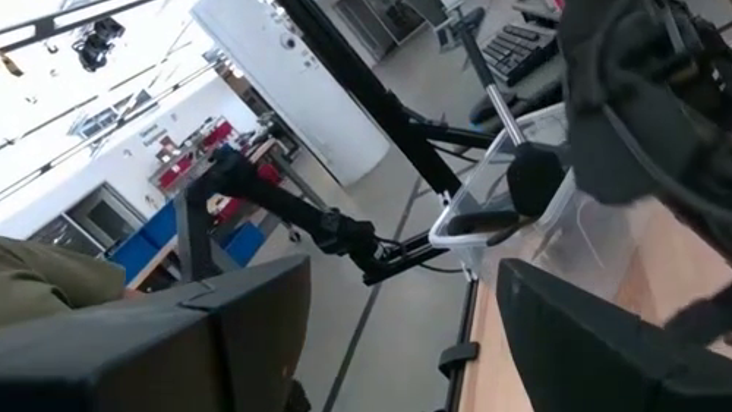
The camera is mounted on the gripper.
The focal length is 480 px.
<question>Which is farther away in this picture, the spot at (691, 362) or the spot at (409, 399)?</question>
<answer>spot at (409, 399)</answer>
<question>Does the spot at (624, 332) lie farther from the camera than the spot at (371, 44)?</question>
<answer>no</answer>
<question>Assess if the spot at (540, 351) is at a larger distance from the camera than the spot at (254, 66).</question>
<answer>no</answer>
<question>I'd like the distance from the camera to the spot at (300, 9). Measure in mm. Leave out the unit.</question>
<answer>684</answer>
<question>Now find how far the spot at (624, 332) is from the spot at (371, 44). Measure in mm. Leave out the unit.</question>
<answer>5236</answer>
